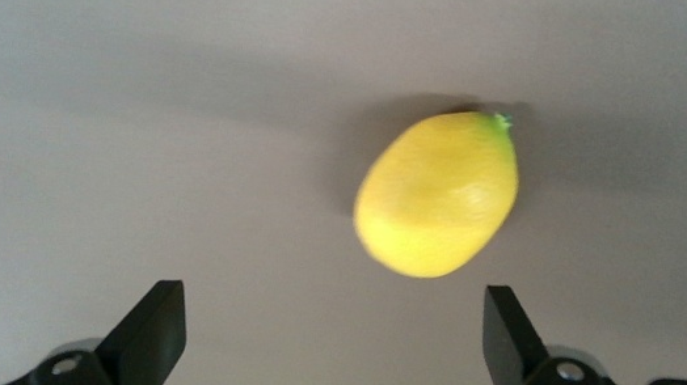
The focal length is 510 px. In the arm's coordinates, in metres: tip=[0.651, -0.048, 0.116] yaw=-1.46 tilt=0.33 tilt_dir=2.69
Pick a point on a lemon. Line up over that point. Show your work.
Lemon: at (438, 195)
Going straight down, the gripper lands at: (373, 196)
Error right in the picture: about 0.029 m
Error up in the picture: about 0.008 m
Picture right, in the arm's axes = (cos(yaw), sin(yaw)) = (cos(-1.46), sin(-1.46)) = (0.111, -0.994)
Picture up, in the arm's axes = (-sin(yaw), cos(yaw)) = (0.994, 0.111)
Move = error right * picture right + error up * picture up = 0.029 * (0.111, -0.994) + 0.008 * (0.994, 0.111) = (0.011, -0.028) m
Target = tip + move = (0.651, -0.048) + (0.011, -0.028) = (0.662, -0.076) m
Length of the move = sqrt(0.011^2 + (-0.028)^2) = 0.030 m
Lined up before the move (within 0.02 m)? 0.030 >= 0.02, so no
